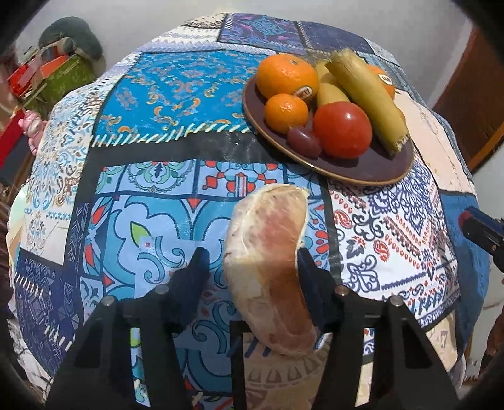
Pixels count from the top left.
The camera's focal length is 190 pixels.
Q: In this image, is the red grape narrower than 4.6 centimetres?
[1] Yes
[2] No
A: [1]
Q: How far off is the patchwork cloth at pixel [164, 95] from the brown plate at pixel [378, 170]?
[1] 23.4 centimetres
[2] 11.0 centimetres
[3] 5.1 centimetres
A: [1]
